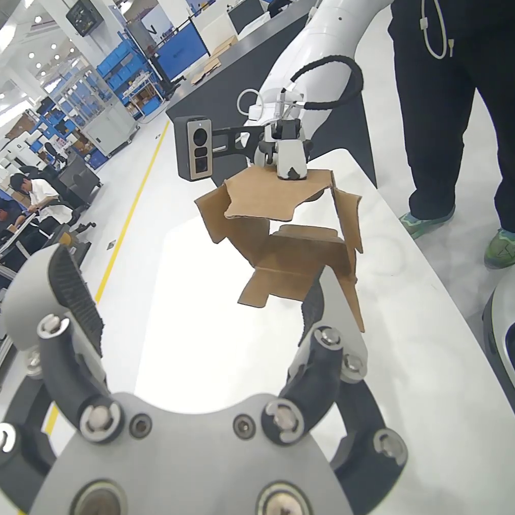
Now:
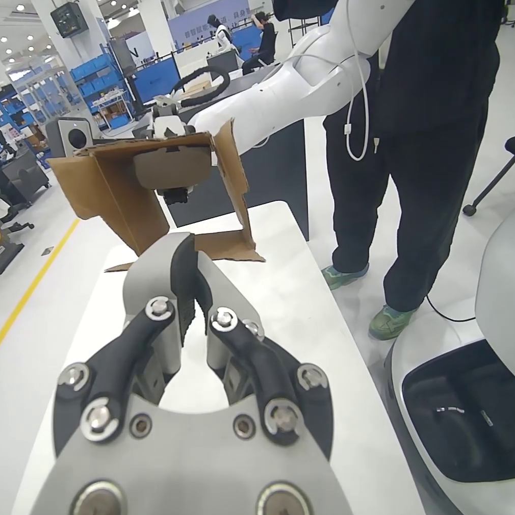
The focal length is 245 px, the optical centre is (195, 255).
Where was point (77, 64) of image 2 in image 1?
[101, 59]
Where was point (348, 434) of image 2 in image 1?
[448, 394]
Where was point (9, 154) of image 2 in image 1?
[62, 163]
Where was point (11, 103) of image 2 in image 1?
[53, 114]
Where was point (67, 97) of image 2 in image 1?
[99, 95]
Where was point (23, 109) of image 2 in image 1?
[63, 117]
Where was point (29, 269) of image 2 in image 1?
[99, 263]
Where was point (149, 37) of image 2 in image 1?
[163, 10]
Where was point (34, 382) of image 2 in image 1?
[121, 360]
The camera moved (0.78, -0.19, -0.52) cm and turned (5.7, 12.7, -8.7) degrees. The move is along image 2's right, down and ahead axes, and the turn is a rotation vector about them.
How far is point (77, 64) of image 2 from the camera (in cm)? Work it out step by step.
Match in image 1: (101, 59)
Lens distortion: too large to triangulate
Depth ≈ 458.2 cm
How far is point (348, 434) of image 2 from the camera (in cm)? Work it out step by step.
Match in image 1: (448, 394)
Lens distortion: too large to triangulate
Depth ≈ 30.6 cm
